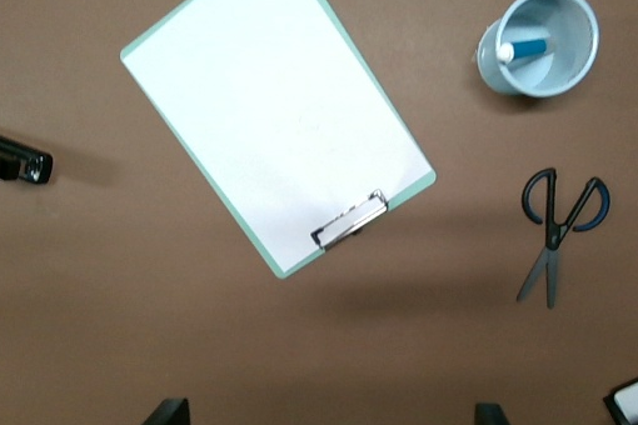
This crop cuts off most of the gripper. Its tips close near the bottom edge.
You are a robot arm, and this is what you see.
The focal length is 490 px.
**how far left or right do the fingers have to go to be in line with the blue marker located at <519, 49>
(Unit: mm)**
Measured left/right from the fingertips, the blue marker located at <519, 49> sits 150 mm to the right.

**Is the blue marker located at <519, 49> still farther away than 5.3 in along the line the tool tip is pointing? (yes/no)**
yes

